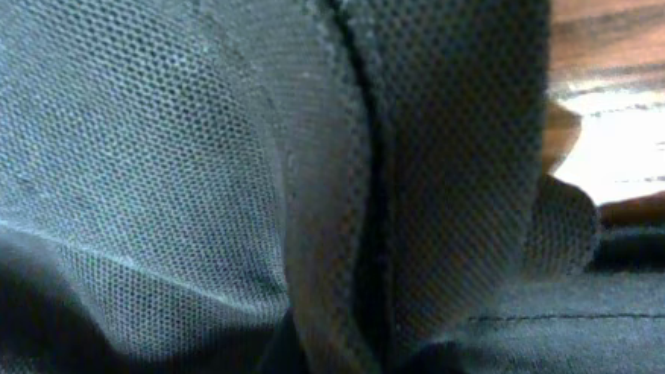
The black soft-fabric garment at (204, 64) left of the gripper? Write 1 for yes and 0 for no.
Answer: 1
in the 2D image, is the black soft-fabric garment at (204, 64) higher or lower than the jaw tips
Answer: higher
